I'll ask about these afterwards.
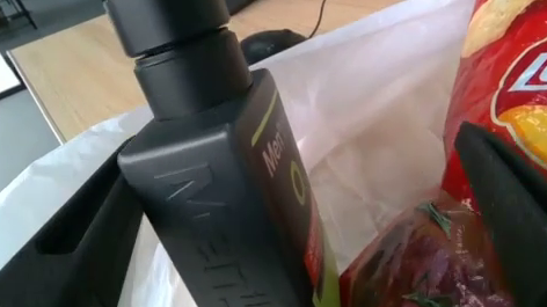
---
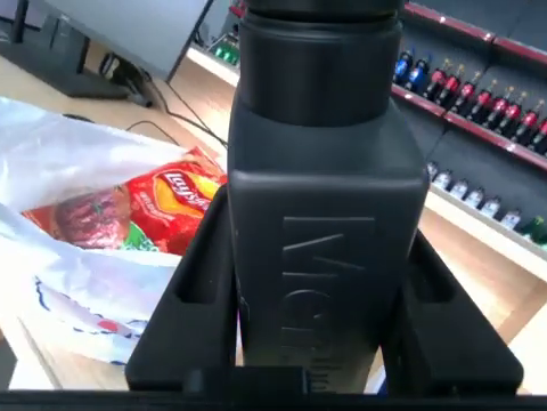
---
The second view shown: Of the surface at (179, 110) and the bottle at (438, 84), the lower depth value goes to the surface at (179, 110).
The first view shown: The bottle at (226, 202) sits 9.0cm from the camera.
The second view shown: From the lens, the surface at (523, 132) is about 154.8cm away.
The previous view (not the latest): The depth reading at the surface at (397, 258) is 12.4cm.
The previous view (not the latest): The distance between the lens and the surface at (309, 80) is 19.2cm.
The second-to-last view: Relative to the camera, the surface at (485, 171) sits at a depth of 10.0cm.
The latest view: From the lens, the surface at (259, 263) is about 7.2cm away.
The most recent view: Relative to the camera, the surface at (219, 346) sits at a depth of 6.9cm.
